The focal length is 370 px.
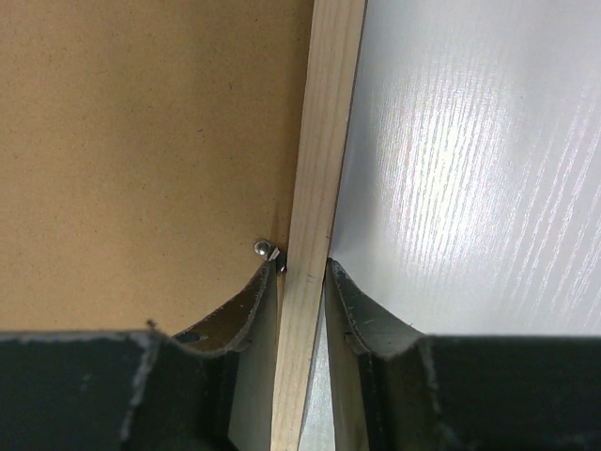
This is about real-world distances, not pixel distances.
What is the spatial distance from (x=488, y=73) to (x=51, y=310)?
22.8 centimetres

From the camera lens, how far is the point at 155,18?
130 mm

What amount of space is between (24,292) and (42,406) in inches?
8.00

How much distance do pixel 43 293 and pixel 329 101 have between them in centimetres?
17.4

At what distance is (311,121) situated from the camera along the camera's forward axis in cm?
13.4

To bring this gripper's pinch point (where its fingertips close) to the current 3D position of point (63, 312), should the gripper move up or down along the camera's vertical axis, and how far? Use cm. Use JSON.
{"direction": "down", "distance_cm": 2.8}

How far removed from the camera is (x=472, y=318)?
0.152m

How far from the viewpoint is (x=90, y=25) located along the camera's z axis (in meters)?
0.133

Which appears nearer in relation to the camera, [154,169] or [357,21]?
[357,21]

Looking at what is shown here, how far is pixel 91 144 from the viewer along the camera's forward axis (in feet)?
0.501

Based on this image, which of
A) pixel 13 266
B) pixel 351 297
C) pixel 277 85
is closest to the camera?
pixel 351 297

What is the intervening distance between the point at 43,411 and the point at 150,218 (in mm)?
142

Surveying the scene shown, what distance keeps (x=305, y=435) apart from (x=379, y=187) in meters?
0.142

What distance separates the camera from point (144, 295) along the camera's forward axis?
0.585ft

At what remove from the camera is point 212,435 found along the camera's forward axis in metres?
0.052

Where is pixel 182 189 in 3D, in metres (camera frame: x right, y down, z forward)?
(-0.052, -0.016, 0.155)

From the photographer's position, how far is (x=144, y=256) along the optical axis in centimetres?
17.0

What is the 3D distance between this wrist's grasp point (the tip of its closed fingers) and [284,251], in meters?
0.014

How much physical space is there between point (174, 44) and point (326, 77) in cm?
5.7

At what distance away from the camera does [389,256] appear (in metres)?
0.148

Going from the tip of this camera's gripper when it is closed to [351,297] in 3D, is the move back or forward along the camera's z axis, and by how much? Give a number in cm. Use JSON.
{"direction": "back", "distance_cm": 4.8}

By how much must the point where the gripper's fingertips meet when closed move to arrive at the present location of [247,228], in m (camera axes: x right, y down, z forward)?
(-0.023, -0.016, 0.008)

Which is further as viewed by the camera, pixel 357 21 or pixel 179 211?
pixel 179 211

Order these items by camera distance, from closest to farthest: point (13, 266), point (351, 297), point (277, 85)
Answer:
1. point (351, 297)
2. point (277, 85)
3. point (13, 266)

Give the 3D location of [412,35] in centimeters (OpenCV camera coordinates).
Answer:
(3.5, -6.2, 11.7)

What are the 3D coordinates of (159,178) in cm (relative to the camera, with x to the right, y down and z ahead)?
(-6.2, -2.1, 15.5)
